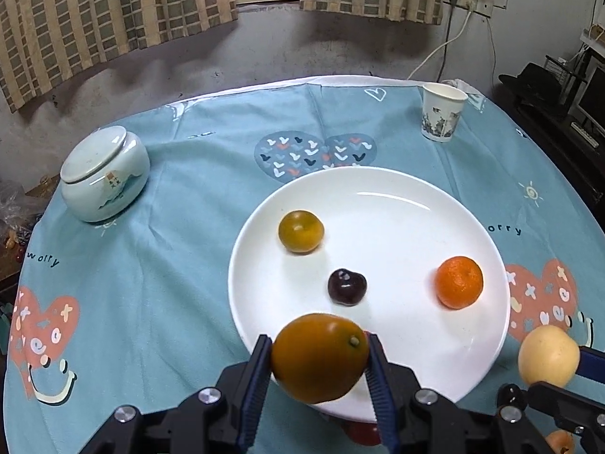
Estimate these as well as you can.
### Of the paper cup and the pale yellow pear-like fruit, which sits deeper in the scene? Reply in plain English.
The paper cup, by depth.

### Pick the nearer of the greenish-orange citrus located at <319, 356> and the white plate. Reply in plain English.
The greenish-orange citrus is closest.

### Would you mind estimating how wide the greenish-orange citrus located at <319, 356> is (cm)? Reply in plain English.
Just about 3.7 centimetres.

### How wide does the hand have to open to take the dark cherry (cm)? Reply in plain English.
Roughly 3.3 centimetres.

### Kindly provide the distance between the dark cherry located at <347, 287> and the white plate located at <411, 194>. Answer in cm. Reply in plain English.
That's roughly 14.2 centimetres.

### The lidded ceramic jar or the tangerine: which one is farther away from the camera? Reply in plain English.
The farther one is the lidded ceramic jar.

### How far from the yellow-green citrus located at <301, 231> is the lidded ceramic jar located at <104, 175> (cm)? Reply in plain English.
Roughly 24.8 centimetres in a straight line.

